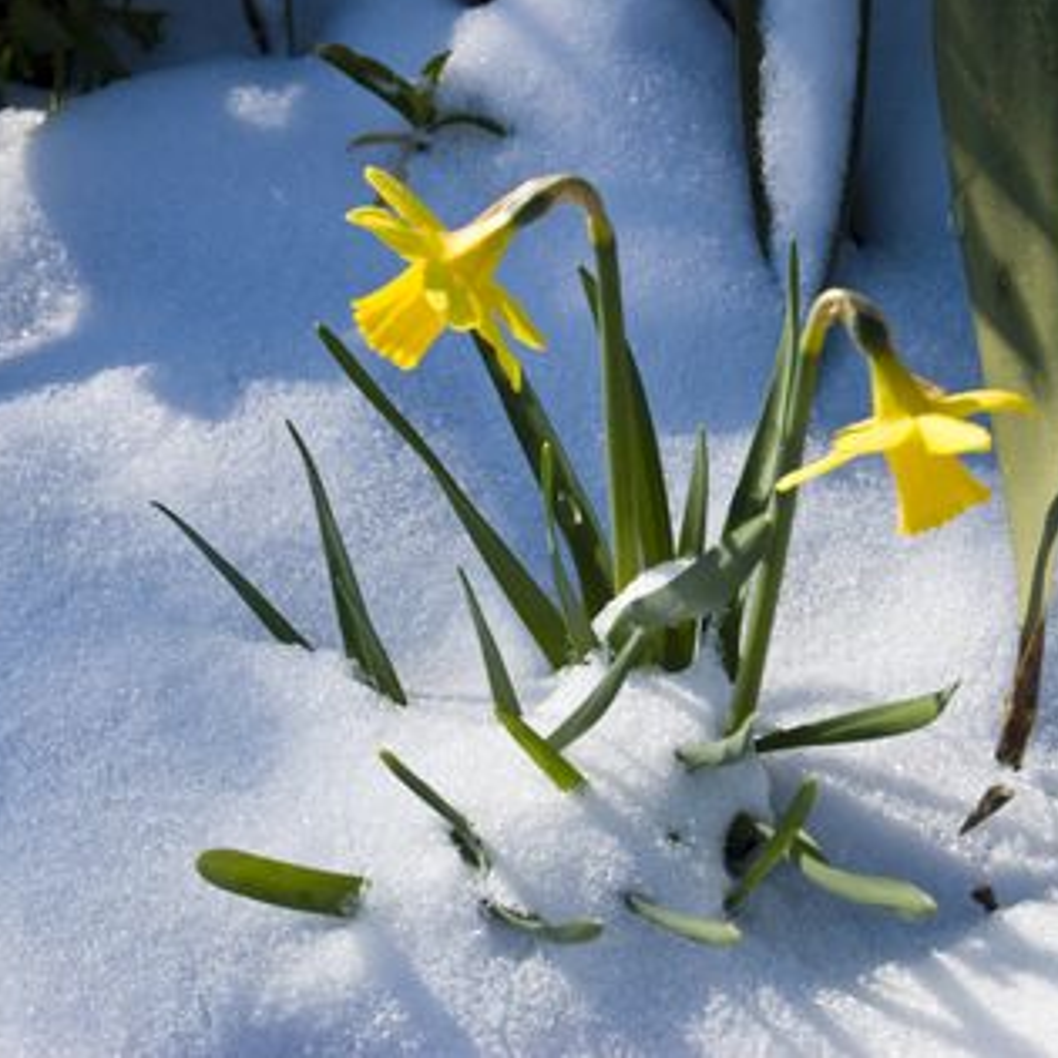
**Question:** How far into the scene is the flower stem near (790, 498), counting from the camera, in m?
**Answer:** approximately 0.826 meters

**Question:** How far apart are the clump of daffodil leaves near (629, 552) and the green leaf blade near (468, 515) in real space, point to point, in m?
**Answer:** approximately 0.045 meters

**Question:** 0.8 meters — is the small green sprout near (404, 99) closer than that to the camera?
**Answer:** no

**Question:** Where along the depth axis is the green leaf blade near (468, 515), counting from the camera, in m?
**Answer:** approximately 0.866 meters

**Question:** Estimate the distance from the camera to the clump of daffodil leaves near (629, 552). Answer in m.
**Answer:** approximately 0.859 meters

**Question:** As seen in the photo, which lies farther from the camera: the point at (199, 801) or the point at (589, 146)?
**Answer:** the point at (589, 146)

